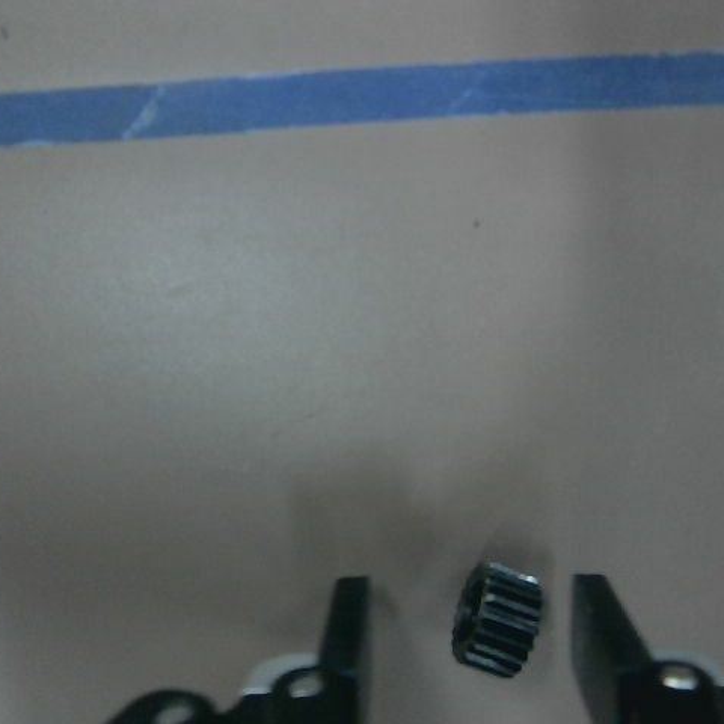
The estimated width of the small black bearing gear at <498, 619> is 1.9 centimeters.
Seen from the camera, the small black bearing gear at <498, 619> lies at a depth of 14.9 centimeters.
